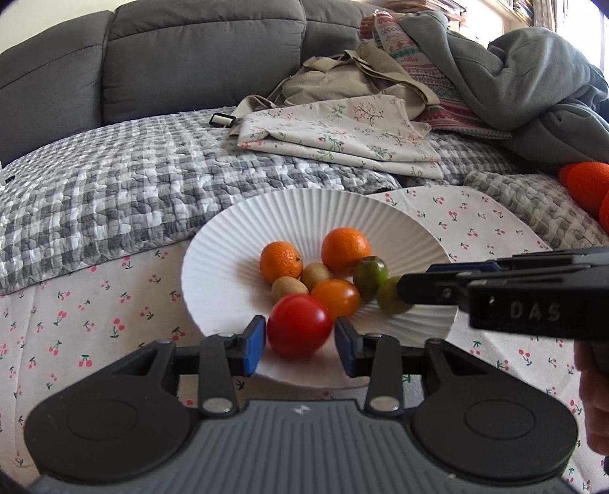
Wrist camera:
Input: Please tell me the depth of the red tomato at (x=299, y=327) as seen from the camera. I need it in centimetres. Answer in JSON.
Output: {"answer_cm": 13.7}
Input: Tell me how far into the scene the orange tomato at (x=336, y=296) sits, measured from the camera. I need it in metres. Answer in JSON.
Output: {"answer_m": 0.201}
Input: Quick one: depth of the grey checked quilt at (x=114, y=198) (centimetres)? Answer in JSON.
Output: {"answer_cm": 26.1}
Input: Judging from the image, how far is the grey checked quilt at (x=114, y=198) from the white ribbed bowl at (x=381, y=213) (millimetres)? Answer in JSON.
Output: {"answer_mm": 288}
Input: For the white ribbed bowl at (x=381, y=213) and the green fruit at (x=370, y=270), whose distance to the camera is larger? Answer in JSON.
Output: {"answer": "white ribbed bowl"}
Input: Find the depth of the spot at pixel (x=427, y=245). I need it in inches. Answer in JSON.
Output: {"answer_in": 9.4}
